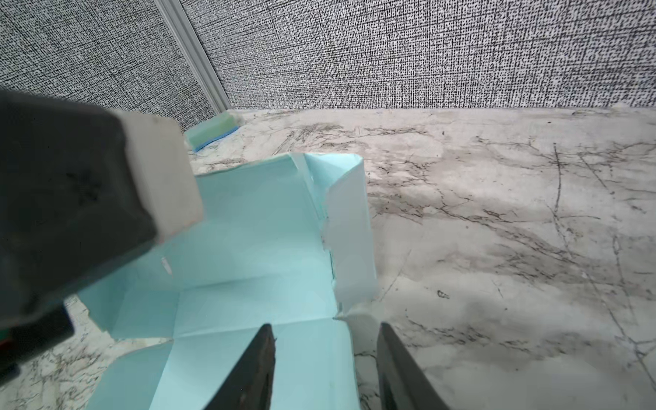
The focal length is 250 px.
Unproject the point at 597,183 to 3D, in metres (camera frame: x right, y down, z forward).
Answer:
(0.237, -0.018, 0.218)

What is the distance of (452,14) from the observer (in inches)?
13.30

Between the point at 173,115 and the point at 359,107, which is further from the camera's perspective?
the point at 173,115

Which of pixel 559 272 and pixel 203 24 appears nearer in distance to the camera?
pixel 559 272

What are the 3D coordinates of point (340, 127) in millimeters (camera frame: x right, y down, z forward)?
(21, -127, 428)

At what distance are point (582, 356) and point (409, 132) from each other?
0.28 metres

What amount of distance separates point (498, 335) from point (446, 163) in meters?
0.18

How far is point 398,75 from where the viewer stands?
1.395 ft

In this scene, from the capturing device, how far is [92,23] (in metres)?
0.50

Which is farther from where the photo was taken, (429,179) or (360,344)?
(429,179)

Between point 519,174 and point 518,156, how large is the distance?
0.096 ft

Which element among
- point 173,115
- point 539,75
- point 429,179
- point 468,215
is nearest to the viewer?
point 468,215

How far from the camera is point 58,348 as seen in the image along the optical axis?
0.859 feet

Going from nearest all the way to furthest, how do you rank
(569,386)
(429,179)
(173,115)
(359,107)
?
(569,386) < (429,179) < (359,107) < (173,115)

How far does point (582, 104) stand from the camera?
0.32 m

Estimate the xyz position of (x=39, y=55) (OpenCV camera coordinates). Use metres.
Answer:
(-0.552, -0.269, 0.458)

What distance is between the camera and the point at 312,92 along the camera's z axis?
0.55 m

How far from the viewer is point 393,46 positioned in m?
0.40

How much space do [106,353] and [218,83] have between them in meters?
0.66

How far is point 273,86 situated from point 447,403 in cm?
63.0

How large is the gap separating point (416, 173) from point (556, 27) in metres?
0.24

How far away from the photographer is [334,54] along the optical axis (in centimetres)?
46.8

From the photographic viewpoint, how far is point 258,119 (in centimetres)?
56.9
